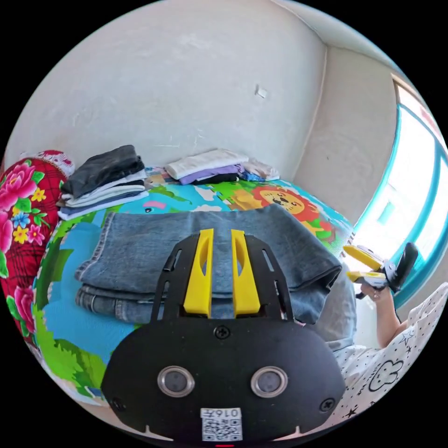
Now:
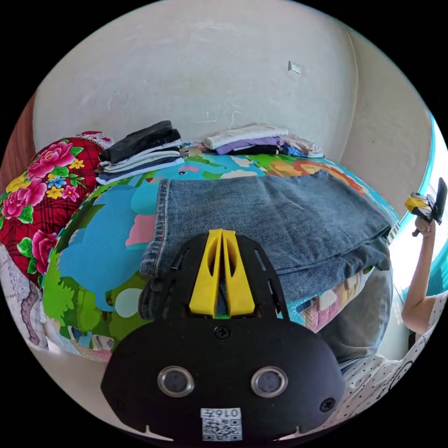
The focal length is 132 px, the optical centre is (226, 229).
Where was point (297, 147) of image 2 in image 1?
[256, 173]
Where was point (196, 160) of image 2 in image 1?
[161, 192]
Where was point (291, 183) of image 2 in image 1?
[255, 219]
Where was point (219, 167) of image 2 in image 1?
[184, 202]
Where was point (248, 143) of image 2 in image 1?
[210, 173]
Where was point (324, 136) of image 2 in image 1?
[280, 157]
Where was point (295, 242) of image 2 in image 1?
hidden
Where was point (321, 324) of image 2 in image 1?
hidden
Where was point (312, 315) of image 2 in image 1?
hidden
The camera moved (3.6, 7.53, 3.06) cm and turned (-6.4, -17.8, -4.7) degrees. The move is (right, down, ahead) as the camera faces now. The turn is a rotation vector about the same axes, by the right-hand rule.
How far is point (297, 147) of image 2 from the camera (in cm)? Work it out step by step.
Same point in image 1: (256, 173)
Lens distortion: too large to triangulate
Estimated depth ≈ 70.2 cm
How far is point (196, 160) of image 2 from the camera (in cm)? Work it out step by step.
Same point in image 1: (161, 192)
Lens distortion: too large to triangulate
Estimated depth ≈ 57.5 cm
